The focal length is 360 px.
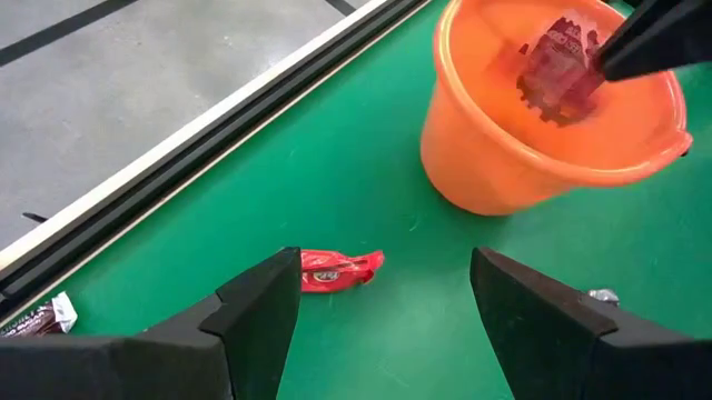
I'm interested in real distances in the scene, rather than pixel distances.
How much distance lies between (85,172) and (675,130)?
1435 millimetres

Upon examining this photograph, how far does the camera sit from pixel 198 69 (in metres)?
1.38

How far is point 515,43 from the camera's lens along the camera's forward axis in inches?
11.74

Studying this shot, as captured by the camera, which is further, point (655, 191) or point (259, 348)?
point (655, 191)

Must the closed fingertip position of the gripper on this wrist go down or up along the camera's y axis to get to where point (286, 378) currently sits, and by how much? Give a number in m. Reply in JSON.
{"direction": "down", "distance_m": 0.106}

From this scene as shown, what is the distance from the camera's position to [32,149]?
1.16 m

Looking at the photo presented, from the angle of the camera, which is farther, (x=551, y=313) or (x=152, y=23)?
(x=152, y=23)

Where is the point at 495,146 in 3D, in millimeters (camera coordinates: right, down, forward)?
(79, -33, 207)

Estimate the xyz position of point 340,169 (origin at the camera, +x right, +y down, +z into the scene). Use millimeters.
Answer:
(-16, -31, 329)

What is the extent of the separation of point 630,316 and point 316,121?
12.24 inches

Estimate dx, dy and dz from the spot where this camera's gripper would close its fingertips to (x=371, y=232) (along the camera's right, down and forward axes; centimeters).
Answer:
(0.1, 0.6, 20.0)

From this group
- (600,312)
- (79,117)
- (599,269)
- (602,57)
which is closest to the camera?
(600,312)

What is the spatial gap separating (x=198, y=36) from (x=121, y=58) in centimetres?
29.5

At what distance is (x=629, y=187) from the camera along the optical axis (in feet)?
1.20

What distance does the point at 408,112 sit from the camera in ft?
1.20

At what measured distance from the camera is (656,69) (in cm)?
19.4

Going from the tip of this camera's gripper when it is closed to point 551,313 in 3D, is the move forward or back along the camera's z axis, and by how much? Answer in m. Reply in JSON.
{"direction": "back", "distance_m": 0.040}

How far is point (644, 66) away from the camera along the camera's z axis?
0.20 meters

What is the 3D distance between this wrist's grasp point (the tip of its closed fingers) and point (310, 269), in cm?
16.7

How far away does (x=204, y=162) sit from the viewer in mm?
311

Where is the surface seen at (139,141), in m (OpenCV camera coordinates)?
(-0.752, -0.212, 1.229)

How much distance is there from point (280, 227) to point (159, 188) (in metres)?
0.10

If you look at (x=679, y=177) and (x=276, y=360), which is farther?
(x=679, y=177)

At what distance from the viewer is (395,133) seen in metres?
0.35

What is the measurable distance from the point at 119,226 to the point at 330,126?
0.20 m

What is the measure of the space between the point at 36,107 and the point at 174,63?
47.2 cm

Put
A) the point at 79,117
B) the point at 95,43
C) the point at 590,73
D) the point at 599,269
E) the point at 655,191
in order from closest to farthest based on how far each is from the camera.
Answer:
the point at 590,73
the point at 599,269
the point at 655,191
the point at 79,117
the point at 95,43
